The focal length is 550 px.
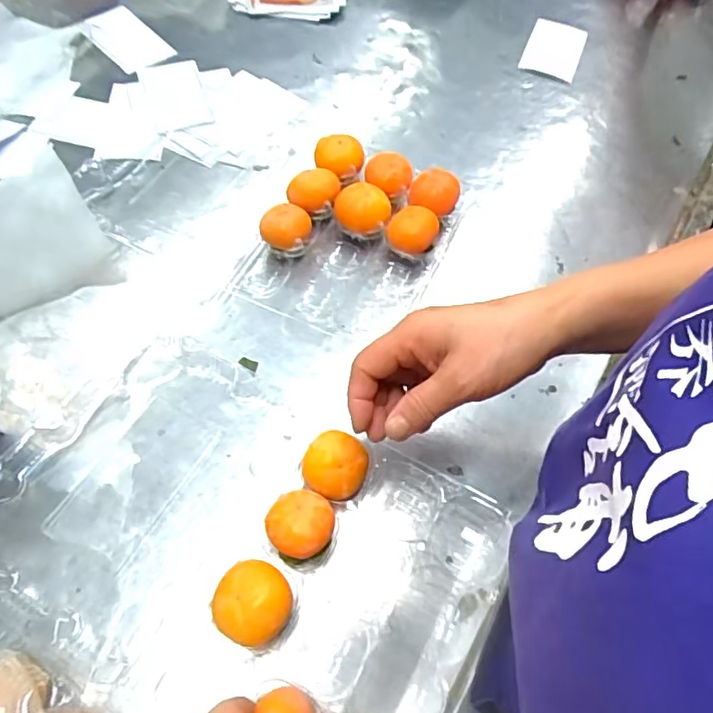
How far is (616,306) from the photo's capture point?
0.32 m

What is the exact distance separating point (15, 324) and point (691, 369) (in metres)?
0.50

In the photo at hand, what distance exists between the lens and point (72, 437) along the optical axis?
430mm

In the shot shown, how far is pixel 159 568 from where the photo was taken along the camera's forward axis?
0.39 meters

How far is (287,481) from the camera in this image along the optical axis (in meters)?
0.43

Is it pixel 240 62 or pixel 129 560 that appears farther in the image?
pixel 240 62

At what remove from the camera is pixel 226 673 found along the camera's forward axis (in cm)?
36.0

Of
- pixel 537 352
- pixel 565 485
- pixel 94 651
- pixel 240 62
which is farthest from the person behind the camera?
pixel 240 62

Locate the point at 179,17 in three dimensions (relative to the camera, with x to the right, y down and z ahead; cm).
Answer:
(-22.8, -43.7, 71.4)

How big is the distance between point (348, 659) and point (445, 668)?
0.06 m

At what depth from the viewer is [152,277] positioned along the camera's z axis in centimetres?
51.7

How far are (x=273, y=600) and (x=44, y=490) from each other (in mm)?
198

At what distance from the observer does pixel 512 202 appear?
62.1 cm

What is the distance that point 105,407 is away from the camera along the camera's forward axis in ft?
1.48

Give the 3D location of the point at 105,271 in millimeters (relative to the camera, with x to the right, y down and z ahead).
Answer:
(-229, -78, 506)

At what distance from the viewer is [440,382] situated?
0.33 m

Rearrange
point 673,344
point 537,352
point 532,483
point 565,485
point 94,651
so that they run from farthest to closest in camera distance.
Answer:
point 532,483
point 94,651
point 537,352
point 565,485
point 673,344

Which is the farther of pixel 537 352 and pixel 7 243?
pixel 7 243

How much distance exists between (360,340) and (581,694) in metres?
0.34

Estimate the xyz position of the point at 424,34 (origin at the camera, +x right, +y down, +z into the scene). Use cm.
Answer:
(8.9, -42.5, 73.2)

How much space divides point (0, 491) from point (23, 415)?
0.209 ft

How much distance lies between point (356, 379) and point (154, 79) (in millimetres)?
506
